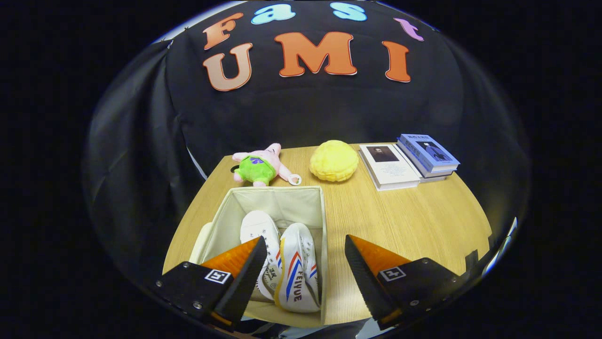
Locate a pink plush toy and estimate the distance from the camera (centimetres).

<258, 166>, 47.5 centimetres

From the viewpoint of this shot, is the yellow cushion near <334, 161> under 24 centimetres away?

No.

What is the distance between the camera and the spot at <314, 143> (centimetres)?

85.5 centimetres.

